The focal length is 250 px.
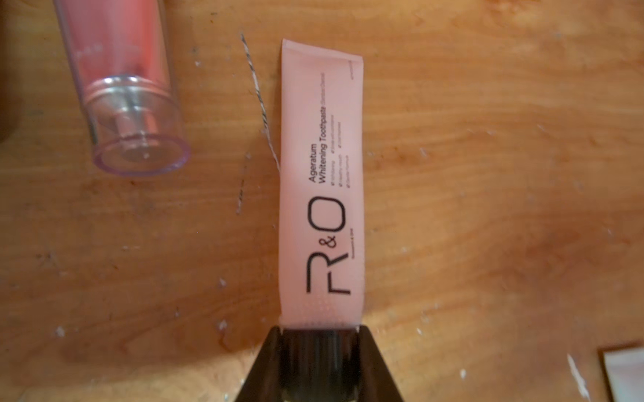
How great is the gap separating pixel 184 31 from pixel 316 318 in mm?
148

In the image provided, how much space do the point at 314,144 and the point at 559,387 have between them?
8.45 inches

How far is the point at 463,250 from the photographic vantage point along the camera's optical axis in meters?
0.156

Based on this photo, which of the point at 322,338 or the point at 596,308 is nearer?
the point at 322,338

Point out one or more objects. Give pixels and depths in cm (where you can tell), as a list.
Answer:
- clear-capped tube (122,82)
- pink toothpaste tube (322,176): 10.6 cm
- wooden table (495,176): 17.1 cm

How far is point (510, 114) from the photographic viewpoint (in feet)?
0.599

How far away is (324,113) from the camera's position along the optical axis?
0.401 ft

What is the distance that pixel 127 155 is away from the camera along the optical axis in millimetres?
95

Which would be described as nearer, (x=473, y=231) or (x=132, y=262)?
(x=132, y=262)

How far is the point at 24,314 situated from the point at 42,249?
2.5 cm

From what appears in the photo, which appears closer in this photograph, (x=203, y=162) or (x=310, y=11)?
(x=203, y=162)

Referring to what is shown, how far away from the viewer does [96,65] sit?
0.303 feet

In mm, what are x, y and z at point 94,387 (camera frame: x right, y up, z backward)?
(-95, -73, -100)

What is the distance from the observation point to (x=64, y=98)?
4.34 inches

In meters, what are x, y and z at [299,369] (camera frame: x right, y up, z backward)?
(-0.007, -0.047, -0.073)

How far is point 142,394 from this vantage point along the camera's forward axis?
104mm

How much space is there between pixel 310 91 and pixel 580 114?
0.743 feet

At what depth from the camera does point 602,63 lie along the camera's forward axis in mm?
219
